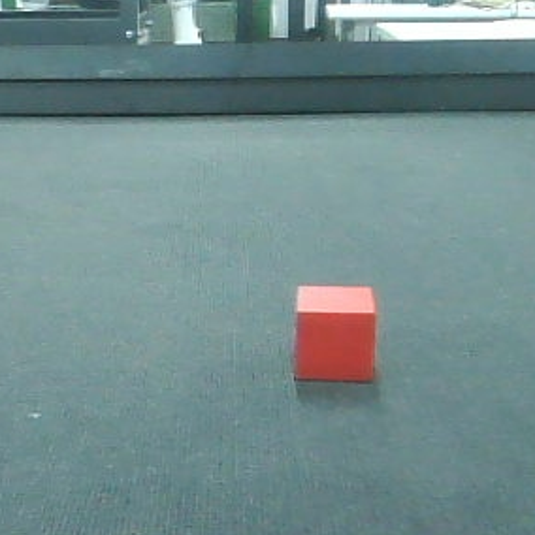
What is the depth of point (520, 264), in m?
0.582
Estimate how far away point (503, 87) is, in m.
1.050
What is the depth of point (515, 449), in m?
0.369
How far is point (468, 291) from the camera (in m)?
0.537
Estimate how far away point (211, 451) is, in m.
0.376
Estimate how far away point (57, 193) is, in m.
0.772
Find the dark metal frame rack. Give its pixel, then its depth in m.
(129, 25), 1.826 m
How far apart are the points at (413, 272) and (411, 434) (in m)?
0.219
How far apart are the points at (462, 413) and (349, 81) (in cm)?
74.7
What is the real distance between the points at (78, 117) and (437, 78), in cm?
41.6
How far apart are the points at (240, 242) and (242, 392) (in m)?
0.249
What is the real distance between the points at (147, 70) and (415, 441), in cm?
80.4
